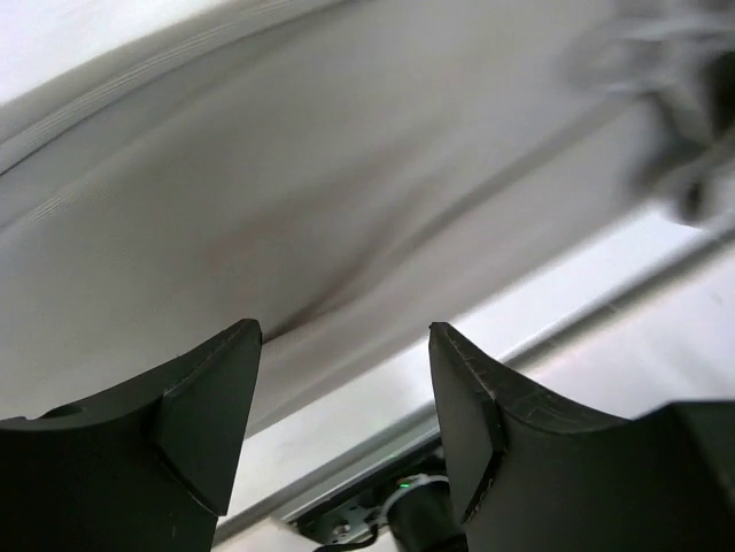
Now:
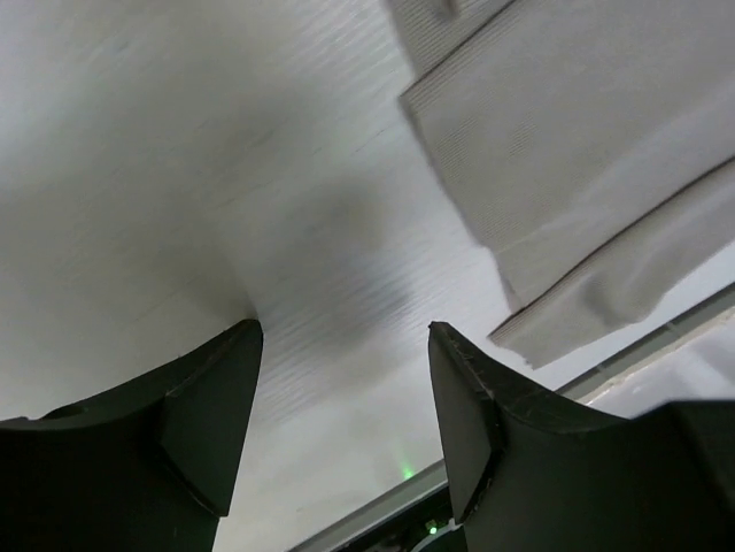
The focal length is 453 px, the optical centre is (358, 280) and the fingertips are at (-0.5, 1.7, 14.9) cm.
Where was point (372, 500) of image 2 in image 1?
[348, 455]
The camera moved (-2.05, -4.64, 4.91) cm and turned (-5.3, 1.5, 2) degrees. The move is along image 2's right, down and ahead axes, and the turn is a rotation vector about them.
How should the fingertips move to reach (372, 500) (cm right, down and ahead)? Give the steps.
Same point in image 1: (348, 455)
Lens distortion: small
With the camera's turn undone = (348, 455) rotated by (5.3, -1.5, -2) degrees = (342, 409)
Disparity in y = 409 − 500 = -91 px
Pixels from centre = 409 − 280 = 129 px
Depth = (focal length × move down − pixels from centre × move ahead) ÷ disparity = (453 × (-4.64) − 129 × 4.91) ÷ (-91) = (-2101.92 − 633.39) ÷ (-91) = -2735.31 ÷ (-91) = 30.1 cm
Right of the camera = (x − centre x) × depth ÷ focal length = (372 − 358) × 30.1 ÷ 453 = 0.9 cm
Down from the camera = (y − centre y) × depth ÷ focal length = (500 − 280) × 30.1 ÷ 453 = 14.6 cm
Offset = (right, down, depth) − fingertips = (0.9, 14.6, 30.1) − (-0.5, 1.7, 14.9) = (1.4, 12.9, 15.2) cm
If I closed now, would that point be between the fingertips? no
